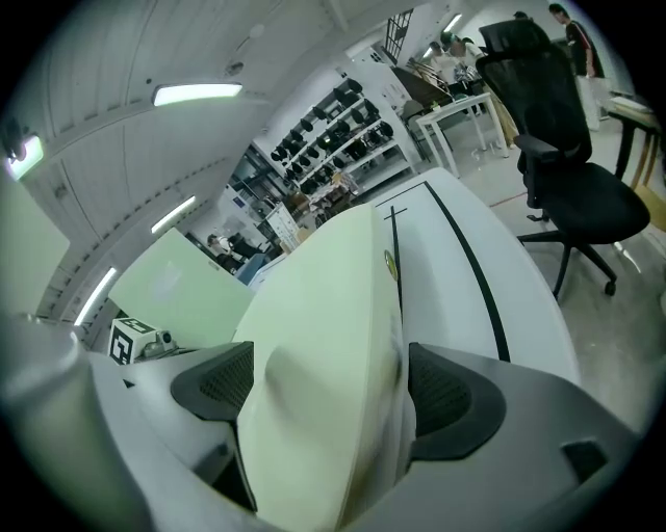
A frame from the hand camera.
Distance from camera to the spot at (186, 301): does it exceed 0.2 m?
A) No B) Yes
B

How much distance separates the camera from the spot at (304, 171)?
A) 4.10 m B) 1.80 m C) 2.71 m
C

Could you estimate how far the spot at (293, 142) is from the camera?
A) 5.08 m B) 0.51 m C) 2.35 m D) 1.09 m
C

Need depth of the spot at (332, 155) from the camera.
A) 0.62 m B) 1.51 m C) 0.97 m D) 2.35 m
D

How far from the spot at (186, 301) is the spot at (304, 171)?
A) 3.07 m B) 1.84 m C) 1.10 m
A

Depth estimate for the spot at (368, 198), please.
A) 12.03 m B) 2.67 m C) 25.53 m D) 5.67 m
B

